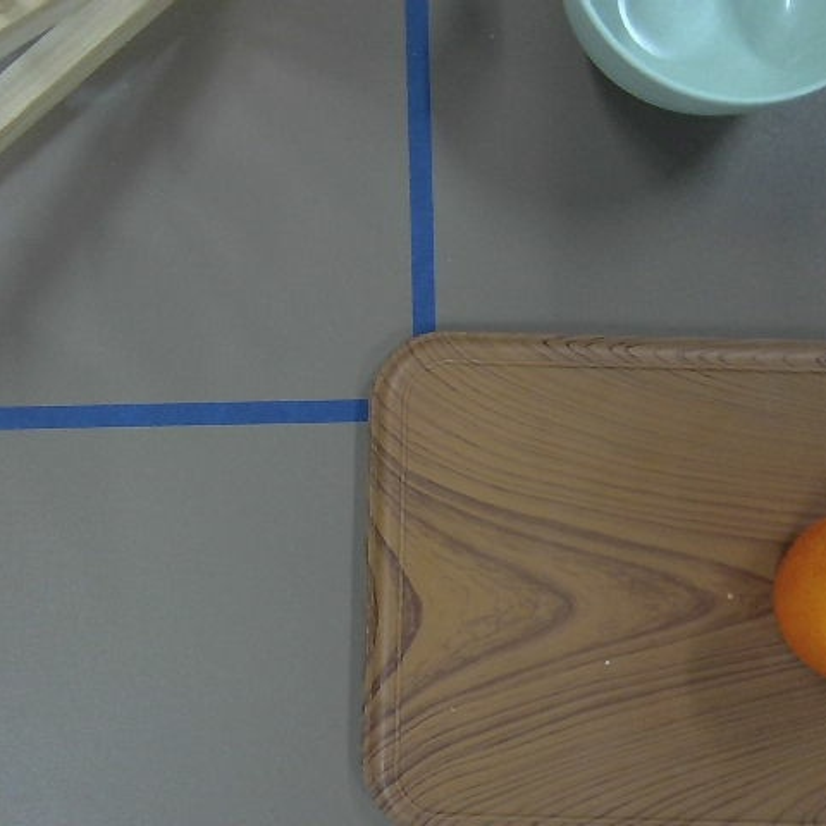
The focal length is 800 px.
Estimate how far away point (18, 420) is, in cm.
35.2
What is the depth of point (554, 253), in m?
0.350
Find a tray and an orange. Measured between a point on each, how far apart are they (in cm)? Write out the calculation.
Tray: at (589, 503), depth ≈ 33.7 cm
Orange: at (814, 568), depth ≈ 30.5 cm
Difference in the image plane ≈ 7.8 cm
Depth difference = 33.7 − 30.5 = 3.2 cm
Straight-line distance = √(difference in the image plane² + depth difference²) = √(7.8² + 3.2²) = 8.4 cm
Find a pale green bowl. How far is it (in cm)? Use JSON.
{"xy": [689, 55], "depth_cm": 34.3}
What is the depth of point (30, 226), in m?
0.352
